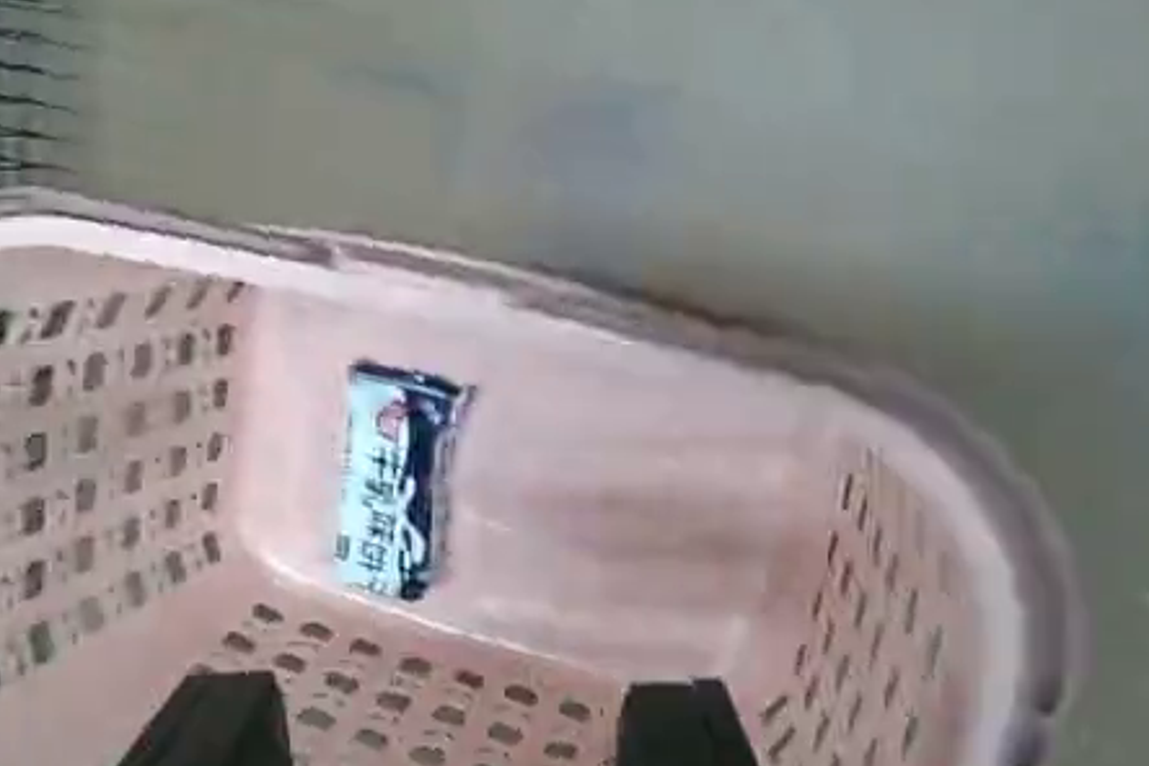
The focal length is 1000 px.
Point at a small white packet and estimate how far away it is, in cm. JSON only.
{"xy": [394, 485], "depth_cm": 38.4}
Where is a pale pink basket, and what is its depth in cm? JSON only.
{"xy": [674, 516], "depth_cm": 38.5}
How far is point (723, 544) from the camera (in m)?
0.383
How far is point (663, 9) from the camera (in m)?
0.351
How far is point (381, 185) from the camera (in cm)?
38.8
